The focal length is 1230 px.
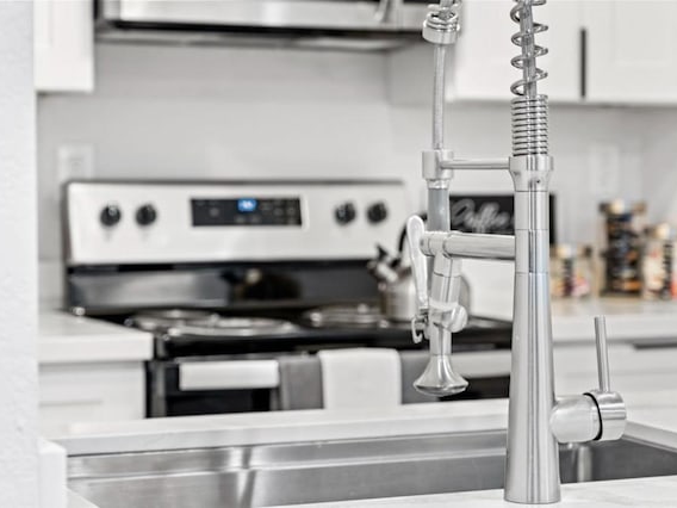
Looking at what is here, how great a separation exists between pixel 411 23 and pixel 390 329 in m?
0.78

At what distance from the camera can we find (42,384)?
87.4 inches

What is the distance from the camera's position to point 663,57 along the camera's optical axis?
9.97 ft

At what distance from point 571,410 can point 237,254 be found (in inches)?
78.0

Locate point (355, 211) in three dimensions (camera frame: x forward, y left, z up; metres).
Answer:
(2.97, -0.04, 0.10)

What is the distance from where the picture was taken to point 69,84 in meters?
2.60

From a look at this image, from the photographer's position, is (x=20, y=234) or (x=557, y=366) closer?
(x=20, y=234)

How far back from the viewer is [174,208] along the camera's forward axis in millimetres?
2849

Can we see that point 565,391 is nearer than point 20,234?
No

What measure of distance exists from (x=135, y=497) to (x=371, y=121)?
2045 mm

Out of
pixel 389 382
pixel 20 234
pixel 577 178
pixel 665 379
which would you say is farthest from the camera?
pixel 577 178

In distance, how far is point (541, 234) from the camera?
3.16ft

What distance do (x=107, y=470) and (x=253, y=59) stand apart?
6.38 ft

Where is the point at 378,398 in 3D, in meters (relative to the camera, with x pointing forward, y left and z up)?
(2.29, -0.07, -0.27)

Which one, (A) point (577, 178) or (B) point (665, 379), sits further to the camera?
(A) point (577, 178)

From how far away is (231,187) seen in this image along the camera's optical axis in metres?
2.92

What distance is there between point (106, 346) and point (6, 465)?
145cm

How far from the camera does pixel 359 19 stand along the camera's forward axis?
109 inches

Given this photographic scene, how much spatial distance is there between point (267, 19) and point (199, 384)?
0.91 meters

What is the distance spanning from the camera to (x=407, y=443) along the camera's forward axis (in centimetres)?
136

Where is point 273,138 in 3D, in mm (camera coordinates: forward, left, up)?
(3089, 163, 289)

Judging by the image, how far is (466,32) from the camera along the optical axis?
2818mm

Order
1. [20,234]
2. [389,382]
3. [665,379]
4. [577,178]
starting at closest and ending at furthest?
[20,234] → [389,382] → [665,379] → [577,178]
